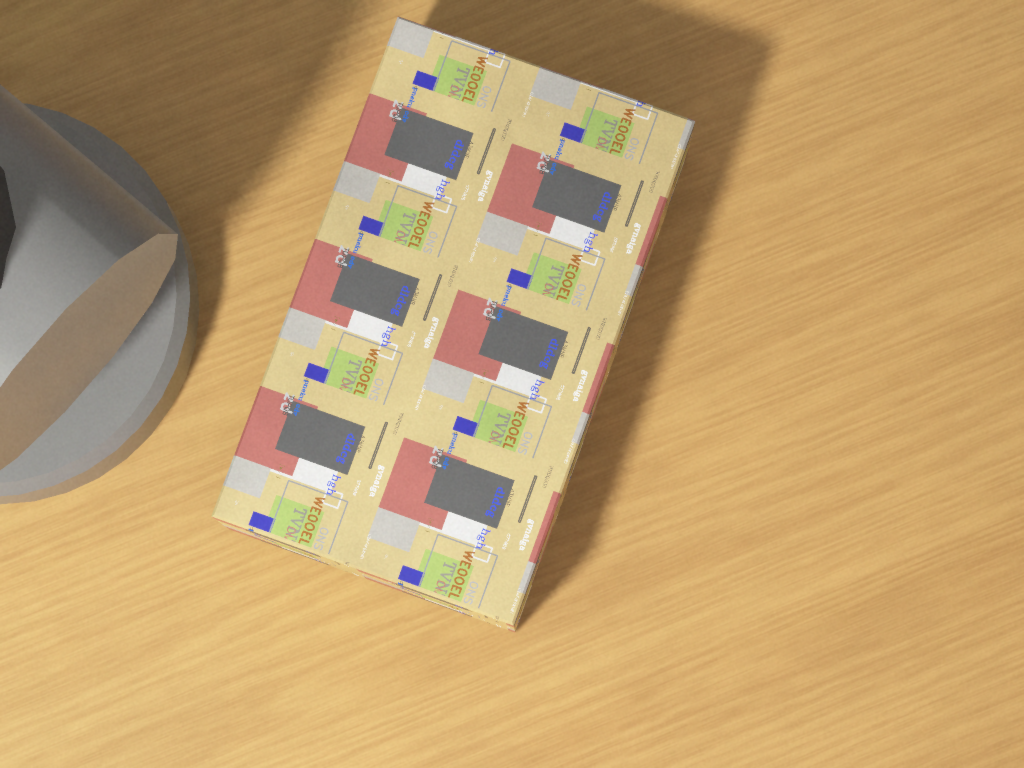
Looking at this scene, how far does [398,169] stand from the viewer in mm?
987

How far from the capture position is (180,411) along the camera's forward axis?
103.5 cm

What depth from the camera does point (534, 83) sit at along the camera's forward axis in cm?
98.9

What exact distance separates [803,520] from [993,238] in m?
0.115

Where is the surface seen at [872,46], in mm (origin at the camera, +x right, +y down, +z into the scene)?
(123, -115, 1048)

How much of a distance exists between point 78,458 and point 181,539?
5.2cm

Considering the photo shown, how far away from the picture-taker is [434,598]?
0.983 meters

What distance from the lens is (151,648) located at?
1.026 meters

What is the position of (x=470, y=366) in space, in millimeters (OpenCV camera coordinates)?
(-13, -6, 979)

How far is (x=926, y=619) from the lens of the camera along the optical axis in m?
1.024

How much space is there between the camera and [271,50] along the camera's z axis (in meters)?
1.050

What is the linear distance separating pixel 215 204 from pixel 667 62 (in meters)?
0.161

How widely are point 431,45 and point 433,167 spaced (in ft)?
0.131

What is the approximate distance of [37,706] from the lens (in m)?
1.024

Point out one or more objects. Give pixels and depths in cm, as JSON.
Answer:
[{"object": "box", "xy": [455, 324], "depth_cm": 98.0}]
